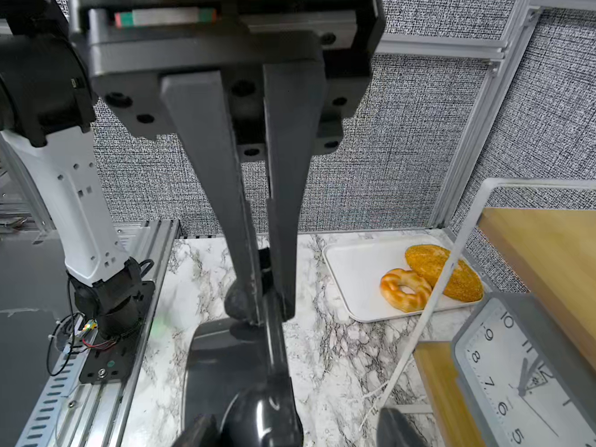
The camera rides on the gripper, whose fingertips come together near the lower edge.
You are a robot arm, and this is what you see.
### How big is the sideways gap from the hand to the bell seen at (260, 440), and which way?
Left by 12 millimetres.

